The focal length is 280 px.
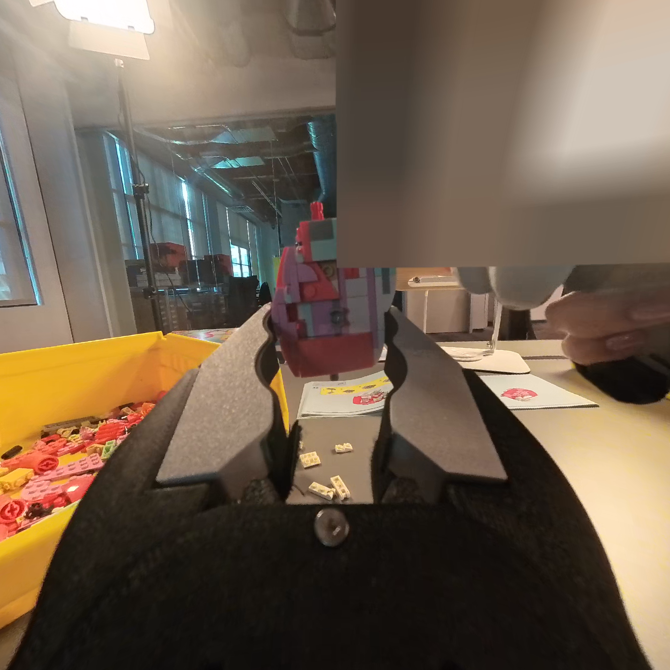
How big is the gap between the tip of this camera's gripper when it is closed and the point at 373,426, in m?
0.223

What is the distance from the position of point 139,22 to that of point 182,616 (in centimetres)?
119.6

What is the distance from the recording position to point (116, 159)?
12.203ft

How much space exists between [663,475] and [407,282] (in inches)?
16.76

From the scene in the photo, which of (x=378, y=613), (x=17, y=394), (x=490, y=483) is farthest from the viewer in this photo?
(x=17, y=394)

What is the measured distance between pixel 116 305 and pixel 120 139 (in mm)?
2294

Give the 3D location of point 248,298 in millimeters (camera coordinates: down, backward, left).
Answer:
(-526, -4014, 1233)

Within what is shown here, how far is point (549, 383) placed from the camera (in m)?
0.440

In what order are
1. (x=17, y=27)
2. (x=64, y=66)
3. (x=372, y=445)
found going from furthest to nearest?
(x=64, y=66) → (x=17, y=27) → (x=372, y=445)

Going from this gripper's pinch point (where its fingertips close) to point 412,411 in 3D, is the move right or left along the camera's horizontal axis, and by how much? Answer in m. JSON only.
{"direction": "right", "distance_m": 0.021}

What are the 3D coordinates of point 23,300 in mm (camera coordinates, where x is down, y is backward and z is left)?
(-310, -2538, 2816)

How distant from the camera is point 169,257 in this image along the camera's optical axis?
3.821m

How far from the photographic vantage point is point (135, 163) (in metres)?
0.819

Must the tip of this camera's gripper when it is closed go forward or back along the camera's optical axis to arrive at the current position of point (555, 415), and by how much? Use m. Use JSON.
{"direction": "forward", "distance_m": 0.190}

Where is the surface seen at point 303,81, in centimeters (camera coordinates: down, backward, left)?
(-229.2, -253.8, 28.5)

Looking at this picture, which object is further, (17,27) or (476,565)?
(17,27)

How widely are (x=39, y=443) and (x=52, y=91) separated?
12.658ft

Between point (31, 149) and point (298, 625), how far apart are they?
4.216 meters

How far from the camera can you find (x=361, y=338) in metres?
0.125

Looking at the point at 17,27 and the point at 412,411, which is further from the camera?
the point at 17,27

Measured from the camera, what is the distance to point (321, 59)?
2501mm

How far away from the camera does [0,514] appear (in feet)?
0.659

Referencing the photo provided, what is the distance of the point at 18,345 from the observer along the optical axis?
2.465 meters

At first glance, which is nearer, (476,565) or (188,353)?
(476,565)

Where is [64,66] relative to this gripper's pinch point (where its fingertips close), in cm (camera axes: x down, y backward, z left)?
(-223.9, -220.4, 226.6)

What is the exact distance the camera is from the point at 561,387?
1.388ft

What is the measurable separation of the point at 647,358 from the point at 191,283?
4.692 m
